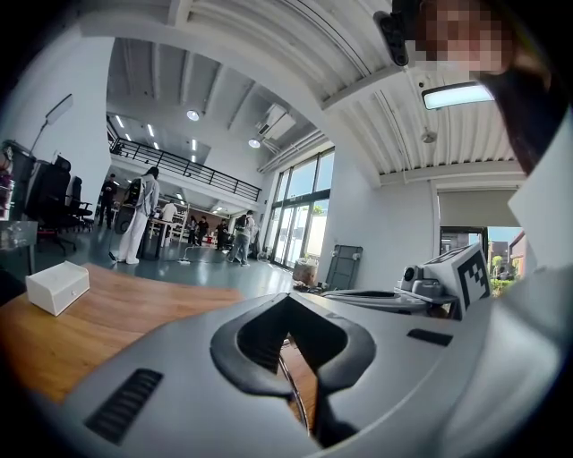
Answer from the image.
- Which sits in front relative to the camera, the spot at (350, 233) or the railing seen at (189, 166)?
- Going with the spot at (350, 233).
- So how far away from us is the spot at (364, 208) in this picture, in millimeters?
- Maybe 2695 mm.
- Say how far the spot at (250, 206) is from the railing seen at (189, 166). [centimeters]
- approx 363.3 cm
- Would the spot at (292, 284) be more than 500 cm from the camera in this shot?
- nope
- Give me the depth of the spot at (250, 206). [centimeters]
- 668.9 cm or so.
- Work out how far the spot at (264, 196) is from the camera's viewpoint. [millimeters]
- That's 6663 mm.
